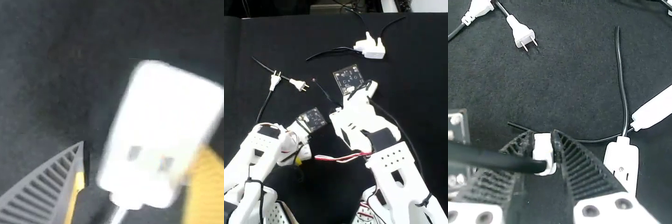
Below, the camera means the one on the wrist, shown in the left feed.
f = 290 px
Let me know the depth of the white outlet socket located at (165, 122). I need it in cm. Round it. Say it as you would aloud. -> Ten centimetres.
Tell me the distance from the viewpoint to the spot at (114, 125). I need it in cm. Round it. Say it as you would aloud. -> Twelve centimetres.
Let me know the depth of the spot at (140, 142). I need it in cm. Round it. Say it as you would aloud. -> Eleven centimetres.
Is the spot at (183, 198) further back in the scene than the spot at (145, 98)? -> Yes.
